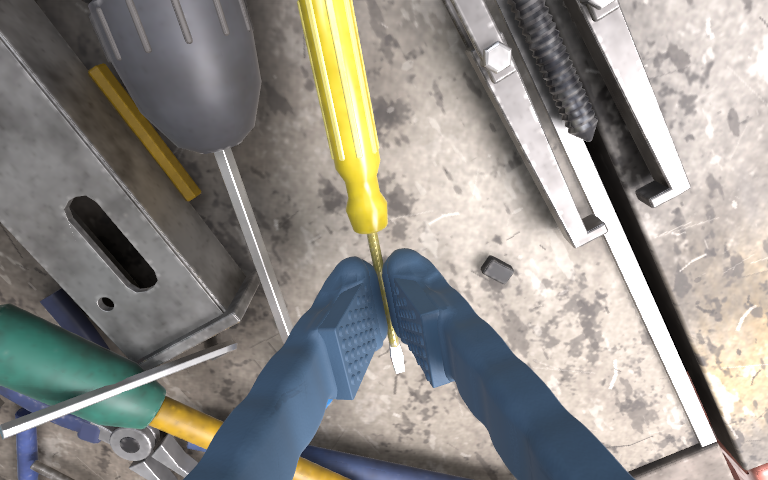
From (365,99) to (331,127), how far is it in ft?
0.042

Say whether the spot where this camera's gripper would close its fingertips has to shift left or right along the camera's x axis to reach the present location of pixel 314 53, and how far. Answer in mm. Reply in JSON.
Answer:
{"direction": "left", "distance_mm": 20}

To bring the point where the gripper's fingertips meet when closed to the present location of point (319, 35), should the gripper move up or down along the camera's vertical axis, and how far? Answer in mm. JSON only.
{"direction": "up", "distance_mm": 74}

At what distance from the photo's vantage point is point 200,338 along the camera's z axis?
18.1 centimetres

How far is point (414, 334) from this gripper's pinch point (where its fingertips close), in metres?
0.032

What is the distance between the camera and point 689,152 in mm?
192

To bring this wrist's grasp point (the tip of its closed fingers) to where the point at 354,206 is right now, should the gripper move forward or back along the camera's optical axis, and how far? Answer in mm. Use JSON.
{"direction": "back", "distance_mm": 23}

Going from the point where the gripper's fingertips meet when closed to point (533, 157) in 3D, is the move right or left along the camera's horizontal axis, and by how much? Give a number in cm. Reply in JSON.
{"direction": "right", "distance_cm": 5.4}

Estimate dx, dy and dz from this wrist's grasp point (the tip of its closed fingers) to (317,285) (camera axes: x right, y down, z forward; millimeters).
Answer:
(-29, 1, 38)

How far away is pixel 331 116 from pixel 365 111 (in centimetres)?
1.0

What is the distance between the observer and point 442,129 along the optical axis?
18.8 cm

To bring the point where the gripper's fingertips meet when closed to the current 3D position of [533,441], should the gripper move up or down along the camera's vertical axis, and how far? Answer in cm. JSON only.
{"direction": "down", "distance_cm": 1.9}

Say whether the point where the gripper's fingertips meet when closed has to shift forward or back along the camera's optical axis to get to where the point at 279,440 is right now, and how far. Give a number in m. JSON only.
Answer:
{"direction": "back", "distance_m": 0.065}

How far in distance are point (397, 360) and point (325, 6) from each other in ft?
0.393

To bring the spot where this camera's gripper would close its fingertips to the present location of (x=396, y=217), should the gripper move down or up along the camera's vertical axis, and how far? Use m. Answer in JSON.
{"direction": "up", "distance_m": 0.028}

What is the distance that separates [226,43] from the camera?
0.139 meters

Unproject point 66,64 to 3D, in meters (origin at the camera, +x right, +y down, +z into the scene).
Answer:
(-0.109, -0.060, 0.168)

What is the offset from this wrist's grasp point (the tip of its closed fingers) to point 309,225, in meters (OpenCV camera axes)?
(-0.031, -0.025, 0.027)

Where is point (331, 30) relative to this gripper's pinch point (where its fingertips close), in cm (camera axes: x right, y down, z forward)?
(-1.4, -7.5, -4.4)

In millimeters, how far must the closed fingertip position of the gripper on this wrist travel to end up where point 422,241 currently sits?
39
